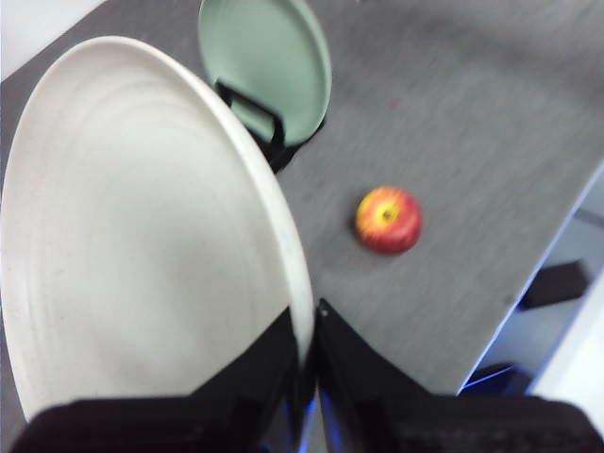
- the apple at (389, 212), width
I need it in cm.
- About 7.3 cm, judging by the image.
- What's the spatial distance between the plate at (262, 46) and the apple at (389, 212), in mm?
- About 251 mm.
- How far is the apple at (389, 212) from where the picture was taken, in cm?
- I'd say 48.2 cm.
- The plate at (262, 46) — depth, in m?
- Roughly 0.517 m from the viewpoint.
